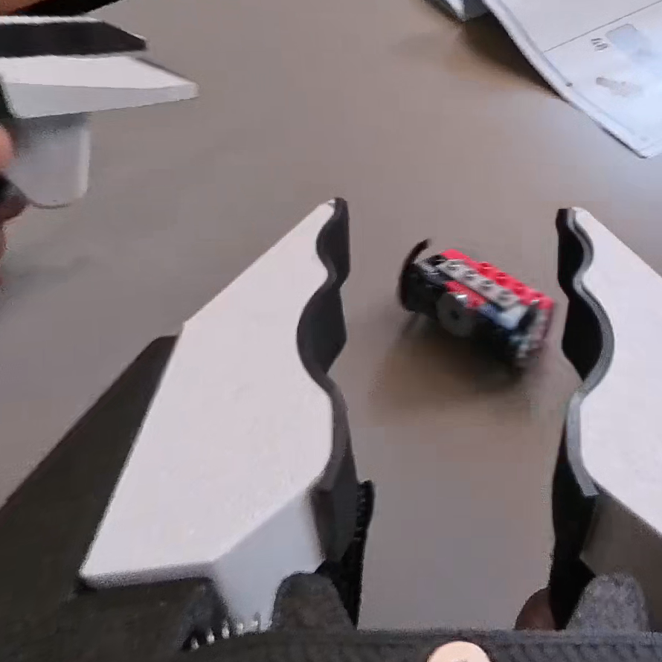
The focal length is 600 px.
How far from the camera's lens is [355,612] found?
176 mm

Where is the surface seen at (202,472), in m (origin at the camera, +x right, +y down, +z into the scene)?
(-0.014, 0.016, 0.079)

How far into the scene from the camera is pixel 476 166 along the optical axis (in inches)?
10.78

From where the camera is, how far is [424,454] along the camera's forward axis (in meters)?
0.198

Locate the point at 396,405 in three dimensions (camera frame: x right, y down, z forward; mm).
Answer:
(25, 25, 212)

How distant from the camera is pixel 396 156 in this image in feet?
0.973

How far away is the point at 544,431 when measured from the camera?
0.617 ft

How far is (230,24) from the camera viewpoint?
1.457ft

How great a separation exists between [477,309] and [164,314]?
0.142m

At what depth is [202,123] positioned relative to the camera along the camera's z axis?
14.49 inches

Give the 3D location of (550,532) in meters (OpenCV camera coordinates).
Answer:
(0.064, 0.058, 0.170)

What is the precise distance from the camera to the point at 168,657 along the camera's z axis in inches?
2.47

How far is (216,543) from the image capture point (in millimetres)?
71
